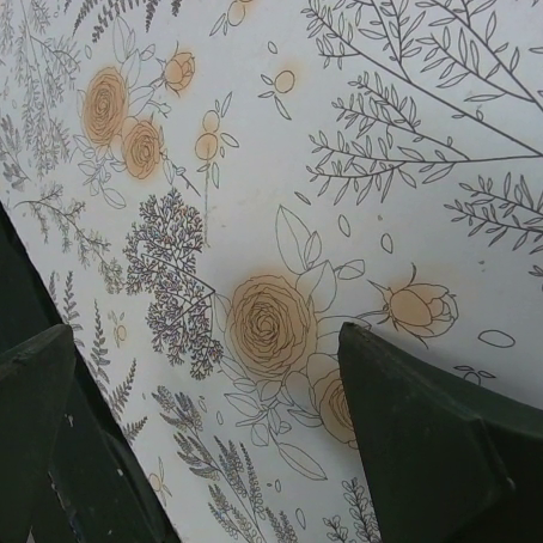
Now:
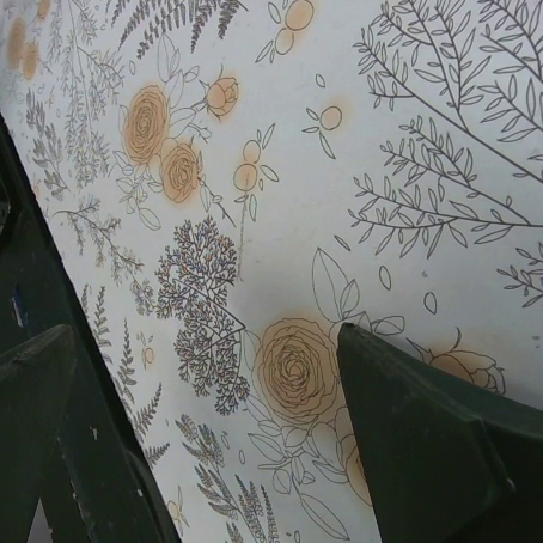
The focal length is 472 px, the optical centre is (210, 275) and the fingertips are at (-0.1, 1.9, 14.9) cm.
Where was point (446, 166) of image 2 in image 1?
[393, 115]
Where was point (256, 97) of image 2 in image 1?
[212, 69]
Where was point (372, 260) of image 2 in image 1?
[331, 210]
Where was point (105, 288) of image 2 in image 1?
[73, 273]
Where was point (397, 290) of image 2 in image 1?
[356, 235]
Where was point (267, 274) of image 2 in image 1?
[233, 237]
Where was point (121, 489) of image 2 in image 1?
[101, 472]
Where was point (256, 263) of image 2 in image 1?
[222, 228]
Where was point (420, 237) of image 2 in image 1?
[373, 183]
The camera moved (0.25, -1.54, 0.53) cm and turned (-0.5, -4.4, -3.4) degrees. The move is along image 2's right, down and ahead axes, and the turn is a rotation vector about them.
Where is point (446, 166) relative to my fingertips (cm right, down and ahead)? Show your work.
Same point in image 1: (393, 115)
Lens distortion: small
Corrected for the turn = (393, 115) rotated by (0.5, 4.4, 3.4) degrees = (446, 117)
Shift in y = 117 − 166 = -49 px
Pixels from centre = 117 − 275 = -158 px
Depth = (focal length × move down − pixels from centre × move ahead) / shift = (472 × (-1.54) − (-158) × 0.53) / (-49) = (-726.88 − (-83.74)) / (-49) = -643.14 / (-49) = 13.1 cm
Right of the camera = (x − centre x) × depth / focal length = (446 − 210) × 13.1 / 472 = 6.5 cm
Down from the camera = (y − centre y) × depth / focal length = (166 − 275) × 13.1 / 472 = -3.0 cm
From the fingertips = (right, down, depth) − fingertips = (6.5, -3.0, 13.1) − (-0.1, 1.9, 14.9) = (6.6, -4.9, -1.8) cm
Between the fingers? no
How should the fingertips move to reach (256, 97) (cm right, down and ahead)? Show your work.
Same point in image 1: (212, 69)
Lens distortion: small
Corrected for the turn = (212, 69) rotated by (0.5, 4.4, 3.4) degrees = (261, 65)
Shift in y = 65 − 97 = -32 px
Pixels from centre = 65 − 275 = -210 px
Depth = (focal length × move down − pixels from centre × move ahead) / shift = (472 × (-1.54) − (-210) × 0.53) / (-32) = (-726.88 − (-111.3)) / (-32) = -615.58 / (-32) = 19.2 cm
Right of the camera = (x − centre x) × depth / focal length = (256 − 210) × 19.2 / 472 = 1.9 cm
Down from the camera = (y − centre y) × depth / focal length = (97 − 275) × 19.2 / 472 = -7.2 cm
From the fingertips = (right, down, depth) − fingertips = (1.9, -7.2, 19.2) − (-0.1, 1.9, 14.9) = (2.0, -9.1, 4.3) cm
Between the fingers? no
